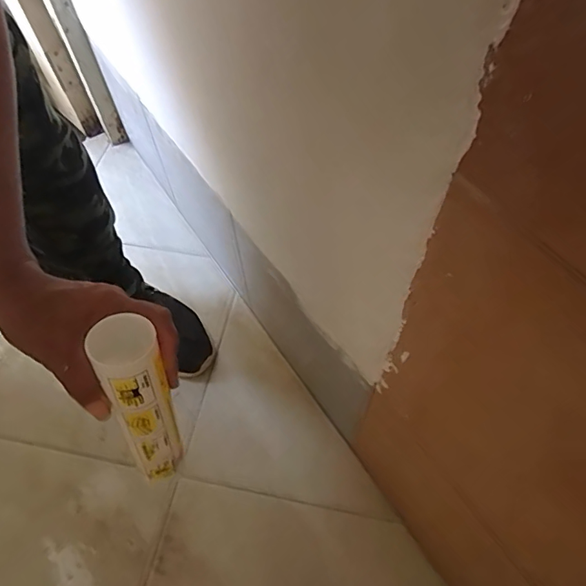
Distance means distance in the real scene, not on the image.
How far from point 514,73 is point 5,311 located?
0.368 m

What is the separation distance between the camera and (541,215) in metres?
0.191

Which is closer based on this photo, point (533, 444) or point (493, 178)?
point (493, 178)

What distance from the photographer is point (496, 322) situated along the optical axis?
0.828 ft

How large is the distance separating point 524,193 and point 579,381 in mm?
99

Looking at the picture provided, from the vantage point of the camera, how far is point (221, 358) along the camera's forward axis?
0.861 metres

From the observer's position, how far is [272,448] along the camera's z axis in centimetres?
77.2

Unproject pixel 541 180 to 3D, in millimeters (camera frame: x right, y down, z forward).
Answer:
(98, -44, 181)

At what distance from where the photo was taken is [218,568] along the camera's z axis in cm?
68.0

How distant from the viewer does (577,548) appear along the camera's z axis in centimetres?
29.8

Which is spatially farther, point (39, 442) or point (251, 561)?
point (39, 442)

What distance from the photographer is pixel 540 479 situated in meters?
0.295

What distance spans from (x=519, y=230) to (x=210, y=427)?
2.249ft

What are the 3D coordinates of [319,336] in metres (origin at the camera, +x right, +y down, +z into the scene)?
(0.034, 0.055, 0.577)

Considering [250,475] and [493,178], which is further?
[250,475]

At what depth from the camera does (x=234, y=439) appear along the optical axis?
78.1 centimetres

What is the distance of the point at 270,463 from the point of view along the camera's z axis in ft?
2.479

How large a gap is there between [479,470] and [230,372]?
1.786 ft

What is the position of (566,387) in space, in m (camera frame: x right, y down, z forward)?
(0.138, 0.048, 0.231)

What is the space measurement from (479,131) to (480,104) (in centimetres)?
1.1

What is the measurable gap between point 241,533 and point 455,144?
675 millimetres

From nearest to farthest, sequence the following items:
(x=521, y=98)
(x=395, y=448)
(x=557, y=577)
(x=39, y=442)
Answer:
(x=521, y=98) → (x=557, y=577) → (x=395, y=448) → (x=39, y=442)

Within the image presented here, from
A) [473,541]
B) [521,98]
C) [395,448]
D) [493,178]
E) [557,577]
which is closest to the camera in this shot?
[521,98]
